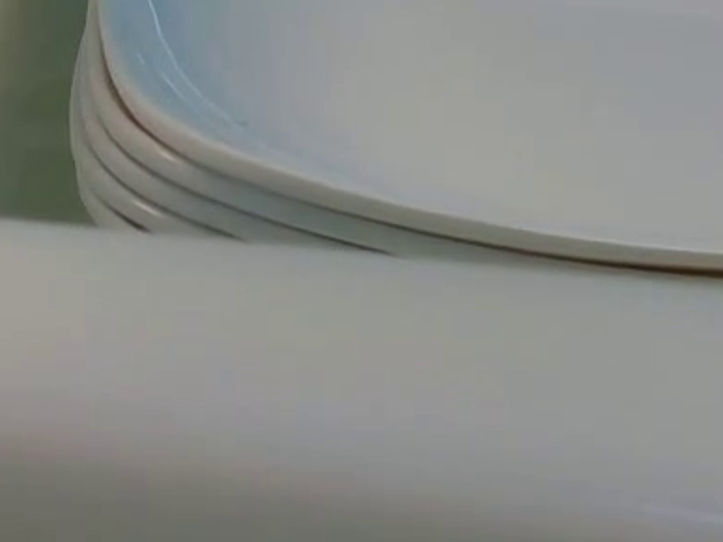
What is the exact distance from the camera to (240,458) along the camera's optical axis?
124mm

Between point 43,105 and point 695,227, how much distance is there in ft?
0.552

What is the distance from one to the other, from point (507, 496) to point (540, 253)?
190mm

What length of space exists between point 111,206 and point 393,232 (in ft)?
0.186

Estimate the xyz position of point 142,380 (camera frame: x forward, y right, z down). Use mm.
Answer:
(128, -16, 8)

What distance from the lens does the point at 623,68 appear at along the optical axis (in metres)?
0.400

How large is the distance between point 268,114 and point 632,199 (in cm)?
7.8

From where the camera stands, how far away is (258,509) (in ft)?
0.408

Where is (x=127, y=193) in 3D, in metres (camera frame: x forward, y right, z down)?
(0.320, -0.044, -0.015)

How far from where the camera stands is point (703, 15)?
16.81 inches

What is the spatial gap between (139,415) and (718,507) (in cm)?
4.3

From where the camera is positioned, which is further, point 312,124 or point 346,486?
point 312,124

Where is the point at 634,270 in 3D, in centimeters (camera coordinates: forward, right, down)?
(31.3, 5.1, 0.0)

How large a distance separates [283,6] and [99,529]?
28.4 cm

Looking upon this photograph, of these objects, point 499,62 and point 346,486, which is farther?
point 499,62

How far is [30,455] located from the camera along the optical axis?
0.124 metres

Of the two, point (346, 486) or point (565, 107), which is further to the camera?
point (565, 107)

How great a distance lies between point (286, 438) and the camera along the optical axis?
0.125m

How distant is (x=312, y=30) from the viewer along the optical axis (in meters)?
0.390

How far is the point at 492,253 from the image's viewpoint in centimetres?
30.9

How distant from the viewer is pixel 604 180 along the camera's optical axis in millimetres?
354
